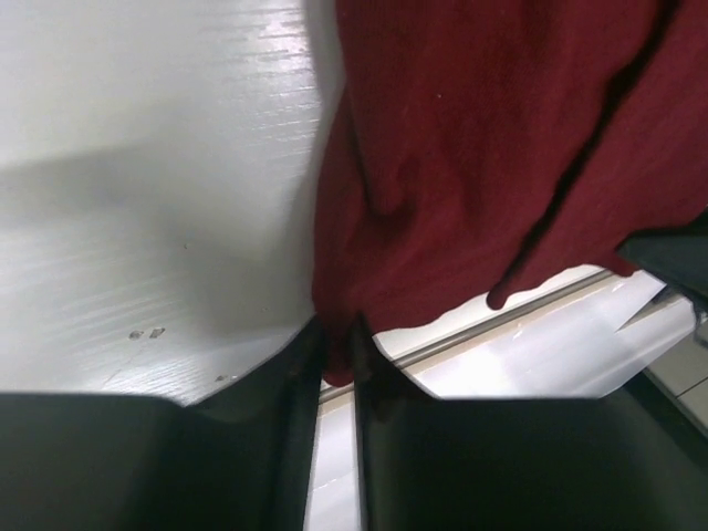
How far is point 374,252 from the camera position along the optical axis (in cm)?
11.5

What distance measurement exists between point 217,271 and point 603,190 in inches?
5.09

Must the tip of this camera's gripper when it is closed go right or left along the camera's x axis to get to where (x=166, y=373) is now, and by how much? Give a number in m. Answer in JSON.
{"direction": "left", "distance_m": 0.051}

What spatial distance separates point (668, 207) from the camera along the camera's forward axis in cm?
18.5

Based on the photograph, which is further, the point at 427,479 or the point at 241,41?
the point at 241,41

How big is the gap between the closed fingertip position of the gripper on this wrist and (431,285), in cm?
3.5

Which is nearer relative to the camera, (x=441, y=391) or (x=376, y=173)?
(x=376, y=173)

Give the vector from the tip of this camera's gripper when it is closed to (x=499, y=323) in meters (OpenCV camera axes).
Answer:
(0.083, 0.012, 0.081)

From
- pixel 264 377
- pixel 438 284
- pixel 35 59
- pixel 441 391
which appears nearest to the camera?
pixel 35 59

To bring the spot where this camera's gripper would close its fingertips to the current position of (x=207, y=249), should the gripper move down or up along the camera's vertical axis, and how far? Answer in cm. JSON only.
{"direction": "up", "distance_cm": 2.1}

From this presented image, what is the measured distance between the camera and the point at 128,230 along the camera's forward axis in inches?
3.50

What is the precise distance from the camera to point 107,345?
111mm

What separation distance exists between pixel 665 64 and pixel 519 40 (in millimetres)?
51

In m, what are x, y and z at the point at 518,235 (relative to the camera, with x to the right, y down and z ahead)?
(0.056, -0.012, 0.149)

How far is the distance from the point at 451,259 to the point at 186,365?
3.54 inches

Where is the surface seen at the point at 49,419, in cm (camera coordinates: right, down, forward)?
(-2.3, 1.1, 3.3)

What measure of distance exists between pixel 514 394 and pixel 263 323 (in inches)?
12.45

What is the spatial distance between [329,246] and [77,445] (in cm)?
8.6

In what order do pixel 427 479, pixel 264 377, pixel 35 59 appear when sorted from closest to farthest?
1. pixel 427 479
2. pixel 35 59
3. pixel 264 377

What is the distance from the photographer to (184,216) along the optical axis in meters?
0.093

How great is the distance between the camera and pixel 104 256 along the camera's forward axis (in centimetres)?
9.1

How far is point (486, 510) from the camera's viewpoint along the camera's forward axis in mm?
29

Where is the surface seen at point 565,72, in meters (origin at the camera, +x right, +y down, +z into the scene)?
(0.048, -0.045, 0.098)

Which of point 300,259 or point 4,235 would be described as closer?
point 4,235

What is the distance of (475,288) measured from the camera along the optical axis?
0.170 m

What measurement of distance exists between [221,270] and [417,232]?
52 millimetres

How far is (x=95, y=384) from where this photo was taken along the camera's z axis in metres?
0.120
